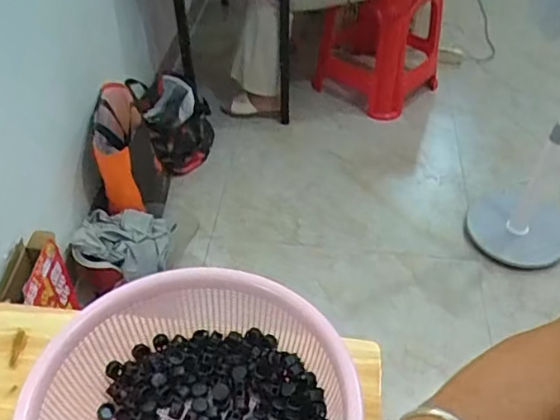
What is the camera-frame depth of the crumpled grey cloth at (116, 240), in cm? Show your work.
Edge pixels: (69, 244), (171, 244)
Real size across the view ≈ 27.2 cm
Size in pixels = 171 - 69 = 102 px
Focal length ≈ 590 px
Depth = focal length × real size / size in pixels = 590 × 27.2 / 102 = 157.3 cm
